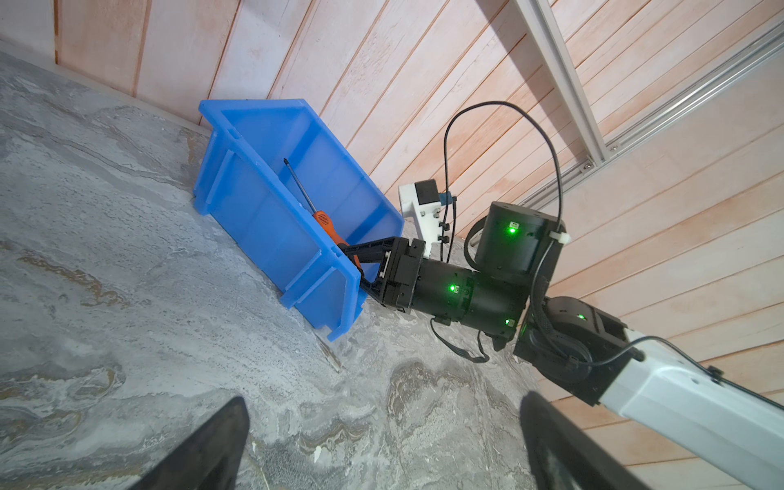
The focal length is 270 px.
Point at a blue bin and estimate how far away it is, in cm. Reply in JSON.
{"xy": [246, 189], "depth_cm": 26.8}
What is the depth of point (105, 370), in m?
0.20
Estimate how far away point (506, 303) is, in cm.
25.2
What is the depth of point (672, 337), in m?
0.57
